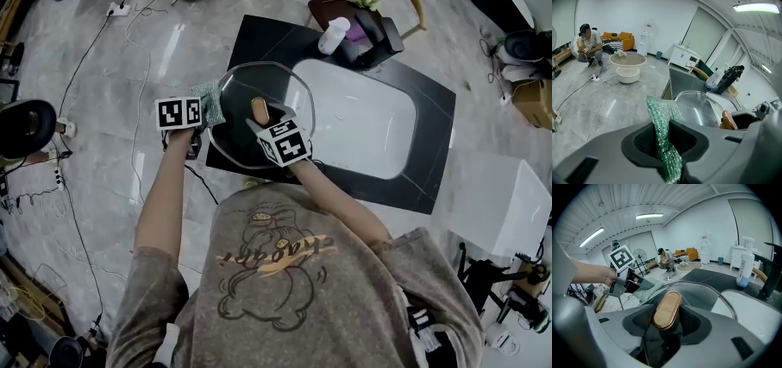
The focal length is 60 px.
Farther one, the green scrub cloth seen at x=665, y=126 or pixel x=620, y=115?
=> Pixel x=620, y=115.
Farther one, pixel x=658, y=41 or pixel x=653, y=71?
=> Pixel x=658, y=41.
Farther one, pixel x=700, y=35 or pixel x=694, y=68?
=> Pixel x=700, y=35.
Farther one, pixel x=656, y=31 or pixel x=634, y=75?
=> Pixel x=656, y=31.
